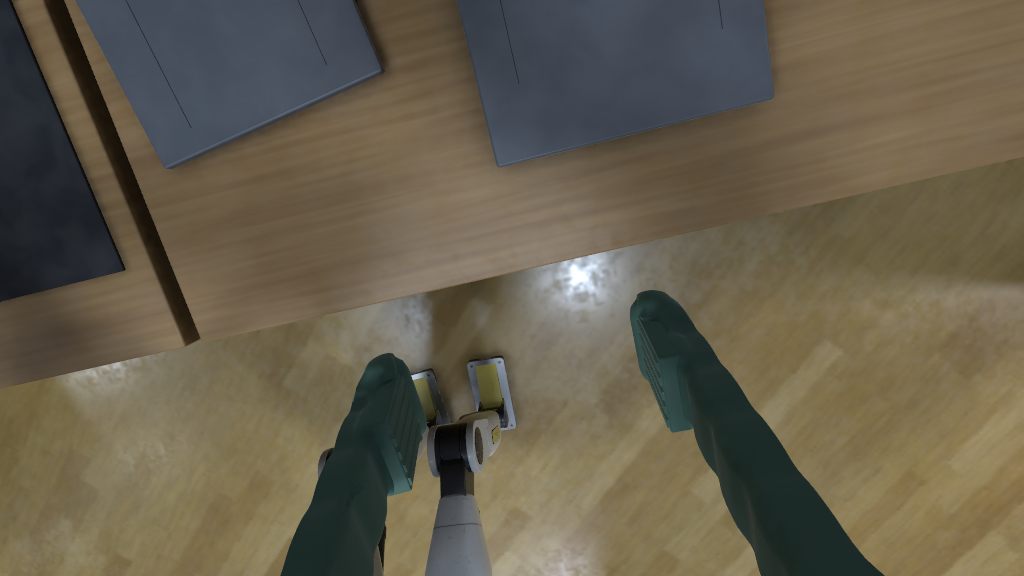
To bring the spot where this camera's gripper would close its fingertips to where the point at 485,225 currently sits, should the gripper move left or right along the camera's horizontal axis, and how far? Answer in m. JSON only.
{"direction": "left", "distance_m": 0.032}

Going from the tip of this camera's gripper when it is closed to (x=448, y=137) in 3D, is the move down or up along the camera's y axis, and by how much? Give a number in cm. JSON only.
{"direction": "up", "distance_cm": 17.9}

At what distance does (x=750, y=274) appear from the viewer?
1310mm

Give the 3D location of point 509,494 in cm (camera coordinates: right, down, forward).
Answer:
(-0.8, 63.2, 150.8)

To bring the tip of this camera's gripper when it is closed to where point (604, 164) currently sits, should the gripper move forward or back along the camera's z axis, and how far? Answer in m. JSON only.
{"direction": "forward", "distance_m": 0.320}

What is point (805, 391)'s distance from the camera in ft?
4.526

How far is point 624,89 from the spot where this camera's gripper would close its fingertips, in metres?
0.358

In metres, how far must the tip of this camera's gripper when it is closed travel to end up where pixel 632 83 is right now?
0.362

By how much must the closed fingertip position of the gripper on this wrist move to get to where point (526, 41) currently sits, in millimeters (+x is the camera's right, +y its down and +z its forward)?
(9, -250, 269)

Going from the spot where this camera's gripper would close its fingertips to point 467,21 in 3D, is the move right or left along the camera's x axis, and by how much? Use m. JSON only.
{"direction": "left", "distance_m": 0.044}

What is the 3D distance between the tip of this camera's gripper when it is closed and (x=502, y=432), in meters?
1.346

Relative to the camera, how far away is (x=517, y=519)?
60.14 inches

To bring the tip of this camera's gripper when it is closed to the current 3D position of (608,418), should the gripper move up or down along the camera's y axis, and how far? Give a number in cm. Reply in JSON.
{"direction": "down", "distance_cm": 35.1}

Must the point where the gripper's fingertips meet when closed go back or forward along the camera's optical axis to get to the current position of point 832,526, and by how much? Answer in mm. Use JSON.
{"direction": "back", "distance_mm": 97}

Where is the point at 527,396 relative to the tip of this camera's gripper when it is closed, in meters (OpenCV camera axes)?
(0.041, 0.287, 1.253)

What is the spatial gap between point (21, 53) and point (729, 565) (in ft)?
6.246

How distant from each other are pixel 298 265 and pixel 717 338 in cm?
115.7

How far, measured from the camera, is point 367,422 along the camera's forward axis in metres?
0.140

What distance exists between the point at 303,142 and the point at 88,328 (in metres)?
0.343

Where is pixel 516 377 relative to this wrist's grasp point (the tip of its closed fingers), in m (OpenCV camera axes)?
(0.009, 0.230, 1.241)
